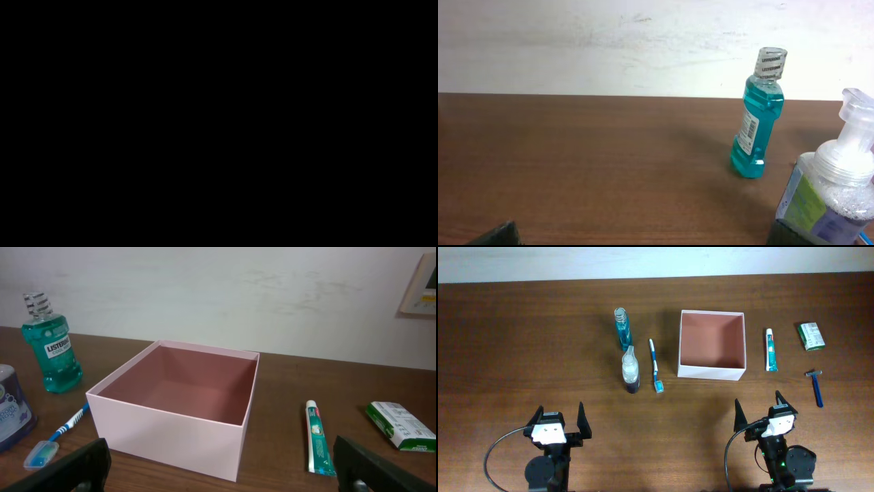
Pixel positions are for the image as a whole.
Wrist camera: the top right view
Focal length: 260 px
How far ahead of your fingertips is the pump bottle at (834, 194), counting only the way the gripper faces in cm? Round it. Just the number.
Answer: 10
The gripper needs to line up with the mouthwash bottle at (757, 118); what side-to-side move does that take in cm? Round it. Just the number. Positive means right.
Answer: +14
Please tell me the depth of the mouthwash bottle at (757, 118) as seen from the camera. Report lengths in cm. Round it. Just the number.
Answer: 33
Relative to where the hand is now, is the pump bottle at (834, 194) left or right?
Answer: right
